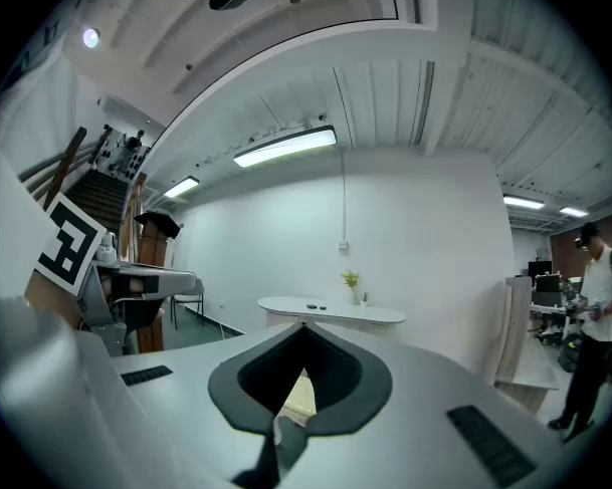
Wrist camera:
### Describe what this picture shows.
A fisheye view past a dark gripper shows a white-walled room with a white table holding a vase of yellow-green flowers, a staircase and a black-and-white marker on the left, and a person standing on the right.

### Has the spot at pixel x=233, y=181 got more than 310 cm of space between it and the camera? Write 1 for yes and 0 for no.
0

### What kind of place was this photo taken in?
It is an indoor workspace or lab with white walls and ceiling lights.

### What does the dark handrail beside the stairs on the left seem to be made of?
Brown wood

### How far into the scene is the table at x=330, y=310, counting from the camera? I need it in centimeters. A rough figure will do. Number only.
98

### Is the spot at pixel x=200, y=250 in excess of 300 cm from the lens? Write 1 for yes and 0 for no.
0

